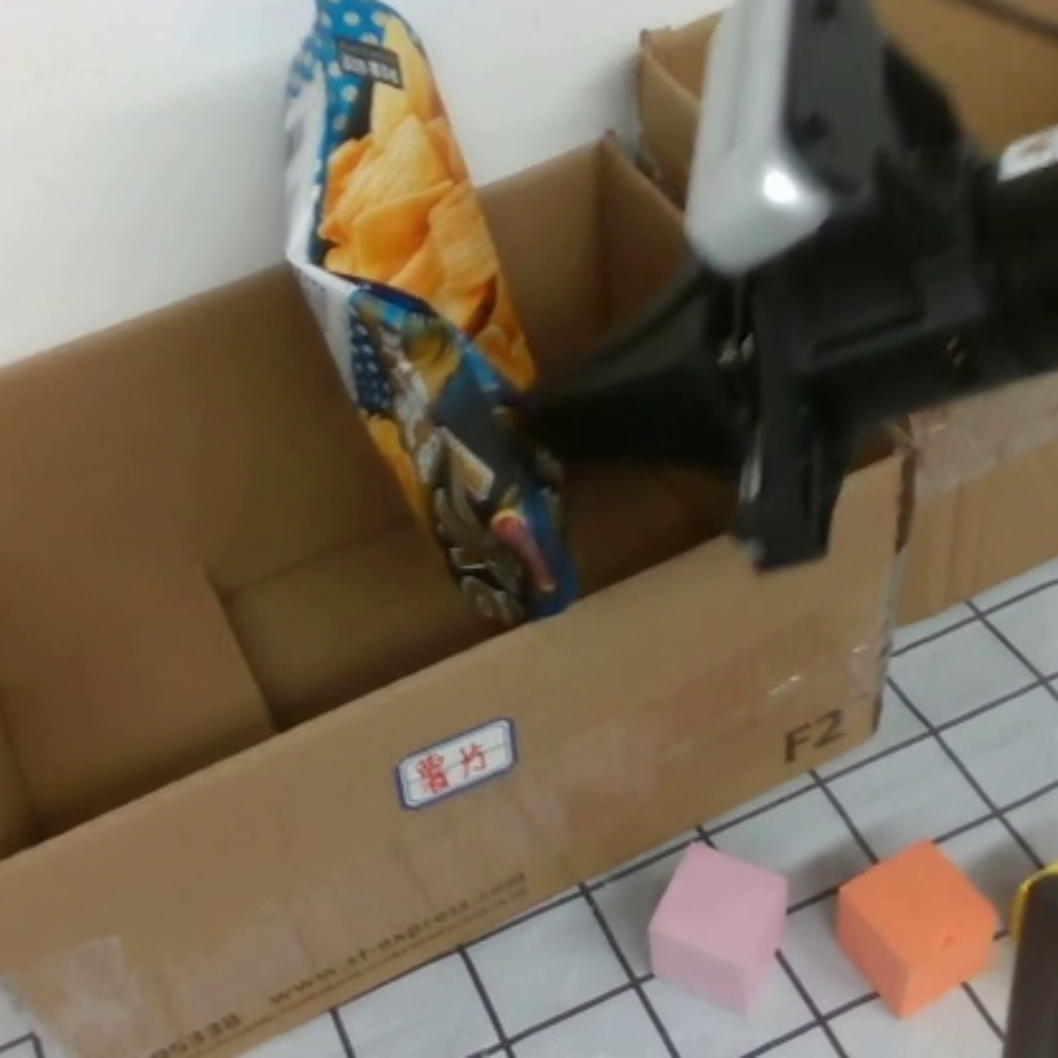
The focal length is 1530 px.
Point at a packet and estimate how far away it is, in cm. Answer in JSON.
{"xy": [391, 247], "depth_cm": 48.6}
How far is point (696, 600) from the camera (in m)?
0.46
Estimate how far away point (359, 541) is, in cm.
66.4
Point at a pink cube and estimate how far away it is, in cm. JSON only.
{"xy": [724, 907], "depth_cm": 50.8}
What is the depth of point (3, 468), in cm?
56.5
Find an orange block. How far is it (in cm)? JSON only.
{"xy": [914, 924], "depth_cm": 49.8}
